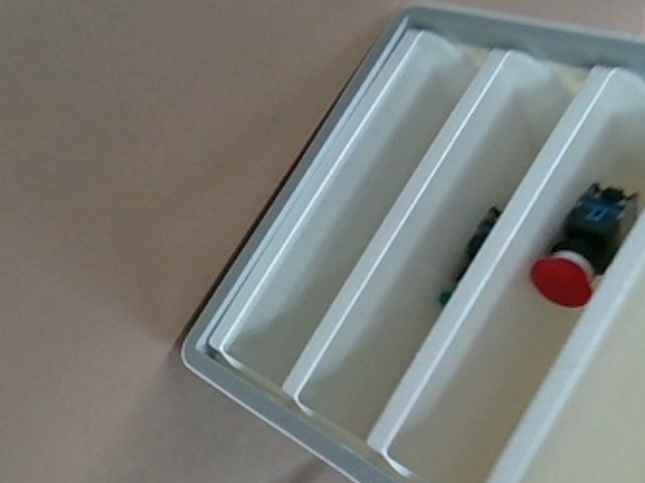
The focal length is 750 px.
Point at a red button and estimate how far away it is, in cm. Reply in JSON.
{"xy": [563, 278], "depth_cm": 44.0}
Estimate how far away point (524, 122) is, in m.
0.49
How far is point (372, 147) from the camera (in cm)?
49.7
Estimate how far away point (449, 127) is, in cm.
44.5
